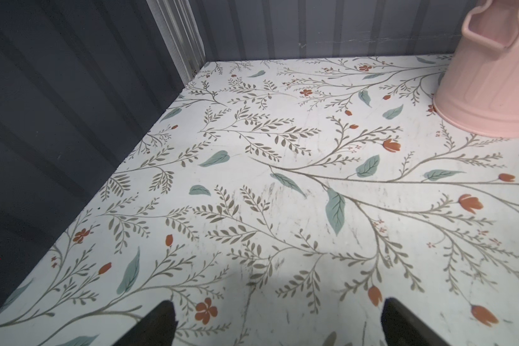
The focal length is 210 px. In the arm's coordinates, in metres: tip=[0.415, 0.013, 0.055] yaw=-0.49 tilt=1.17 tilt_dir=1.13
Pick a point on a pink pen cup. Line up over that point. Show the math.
Pink pen cup: pixel (514, 74)
Going straight down, the gripper lands at: (284, 326)
Offset right in the image ≈ 0.179 m
Offset up in the image ≈ 0.138 m
Image right, in the arm's axes = (cos(yaw), sin(yaw)) = (cos(-0.49), sin(-0.49)) = (0.882, -0.471)
Image up, in the arm's axes = (-sin(yaw), cos(yaw)) = (0.471, 0.882)
Move = offset right * image right + offset up * image up = 0.179 * (0.882, -0.471) + 0.138 * (0.471, 0.882) = (0.223, 0.037) m
New position = tip + move = (0.415, 0.013) + (0.223, 0.037) = (0.638, 0.050) m
Length of the move = sqrt(0.223^2 + 0.037^2) = 0.226 m
Lined up to begin with (within 0.02 m)? 0.226 >= 0.02, so no
